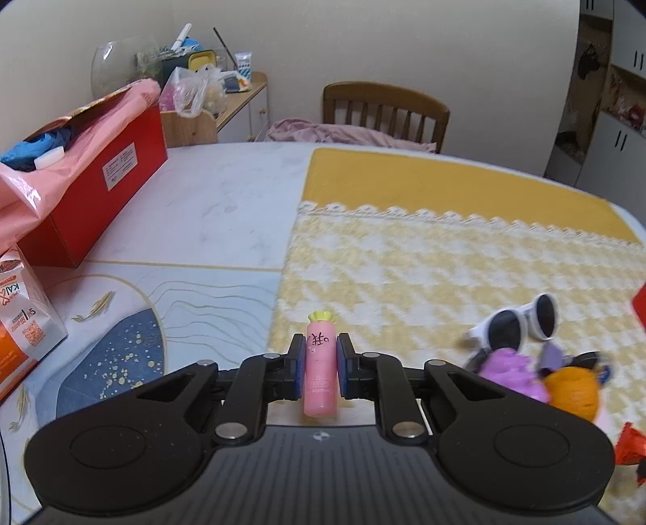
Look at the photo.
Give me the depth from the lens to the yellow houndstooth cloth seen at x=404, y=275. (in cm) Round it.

27

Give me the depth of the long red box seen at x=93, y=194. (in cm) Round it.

28

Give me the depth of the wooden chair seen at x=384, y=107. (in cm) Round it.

96

